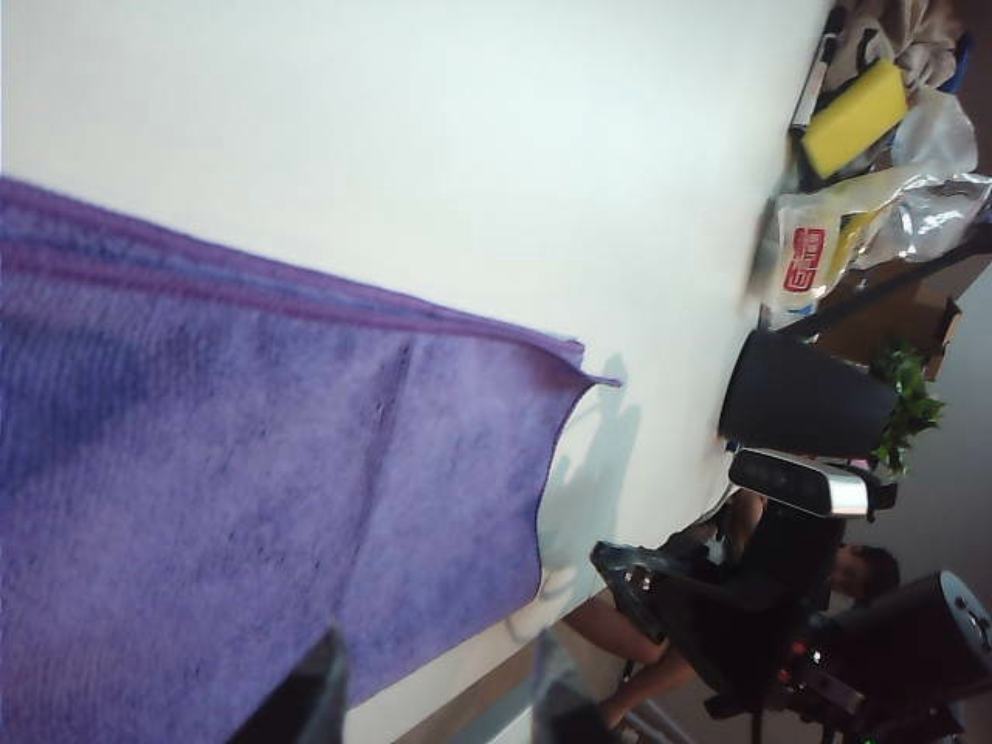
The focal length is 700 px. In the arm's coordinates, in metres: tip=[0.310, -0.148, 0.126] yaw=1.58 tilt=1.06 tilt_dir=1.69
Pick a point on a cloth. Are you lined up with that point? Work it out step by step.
Cloth: at (234, 513)
Going straight down, the gripper lands at: (50, 469)
Gap right in the picture ≈ 0.042 m
Gap up in the picture ≈ -0.035 m
Picture right, in the arm's axes = (cos(yaw), sin(yaw)) = (cos(1.58), sin(1.58)) = (-0.009, 1.000)
Picture up, in the arm's axes = (-sin(yaw), cos(yaw)) = (-1.000, -0.009)
Move = gap right × picture right + gap up × picture up = 0.042 × (-0.009, 1.000) + (-0.035) × (-1.000, -0.009) = (0.035, 0.042) m
New position = tip + move = (0.310, -0.148) + (0.035, 0.042) = (0.345, -0.106) m
Distance to move = √(0.035² + 0.042²) = 0.055 m
Lined up (within 0.02 m)? 0.055 ≥ 0.02, so no
